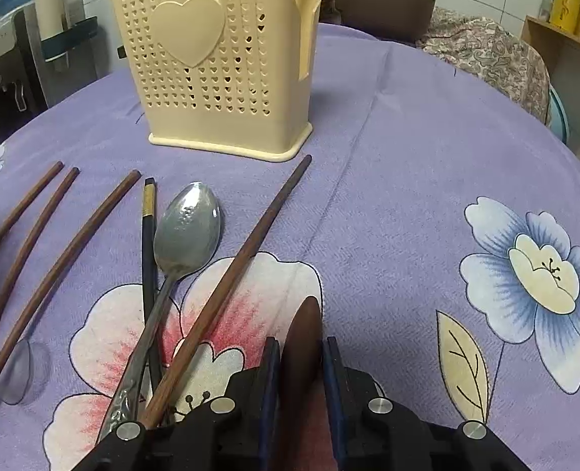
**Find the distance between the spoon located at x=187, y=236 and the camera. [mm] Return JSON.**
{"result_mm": 155}

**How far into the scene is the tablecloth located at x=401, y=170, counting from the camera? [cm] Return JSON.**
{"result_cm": 21.2}

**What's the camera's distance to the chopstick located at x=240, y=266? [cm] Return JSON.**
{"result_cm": 15.4}

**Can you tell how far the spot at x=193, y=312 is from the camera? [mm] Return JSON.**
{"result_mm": 139}

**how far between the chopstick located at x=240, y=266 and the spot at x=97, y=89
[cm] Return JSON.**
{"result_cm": 40.9}

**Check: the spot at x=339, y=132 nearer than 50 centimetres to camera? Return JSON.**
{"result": true}

